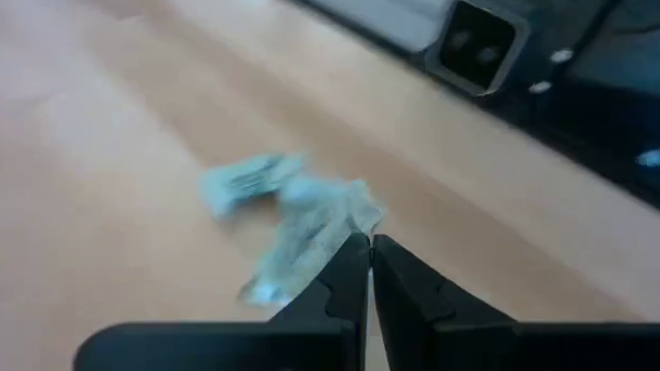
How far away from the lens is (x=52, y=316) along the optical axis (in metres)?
0.124

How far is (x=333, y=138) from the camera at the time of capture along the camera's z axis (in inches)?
7.41

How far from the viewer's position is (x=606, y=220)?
6.53 inches

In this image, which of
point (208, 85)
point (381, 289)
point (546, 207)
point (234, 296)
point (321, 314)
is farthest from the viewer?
point (208, 85)

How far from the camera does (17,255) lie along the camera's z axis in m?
0.137

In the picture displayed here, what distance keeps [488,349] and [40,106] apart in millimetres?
236

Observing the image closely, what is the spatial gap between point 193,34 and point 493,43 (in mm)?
192

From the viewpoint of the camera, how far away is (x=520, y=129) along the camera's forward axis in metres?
0.202

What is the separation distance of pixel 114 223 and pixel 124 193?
1.6cm

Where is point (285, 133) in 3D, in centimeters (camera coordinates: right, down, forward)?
(-2.4, -2.8, 18.8)

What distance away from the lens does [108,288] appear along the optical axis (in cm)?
13.2

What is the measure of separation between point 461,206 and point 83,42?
0.250 meters

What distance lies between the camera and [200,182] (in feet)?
0.541

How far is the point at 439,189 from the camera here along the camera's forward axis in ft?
0.562

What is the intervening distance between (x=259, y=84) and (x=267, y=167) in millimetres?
80

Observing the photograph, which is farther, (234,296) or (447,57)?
(447,57)

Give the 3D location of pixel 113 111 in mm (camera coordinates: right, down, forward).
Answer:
(-116, -39, 190)

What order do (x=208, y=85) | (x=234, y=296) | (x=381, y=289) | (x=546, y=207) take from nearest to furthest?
(x=381, y=289)
(x=234, y=296)
(x=546, y=207)
(x=208, y=85)

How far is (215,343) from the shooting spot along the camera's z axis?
0.035m

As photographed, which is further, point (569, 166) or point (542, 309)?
point (569, 166)

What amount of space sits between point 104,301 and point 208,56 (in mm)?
159

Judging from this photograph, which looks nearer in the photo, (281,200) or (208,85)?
(281,200)

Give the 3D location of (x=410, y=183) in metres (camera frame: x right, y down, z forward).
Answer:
(0.040, -0.001, 0.173)
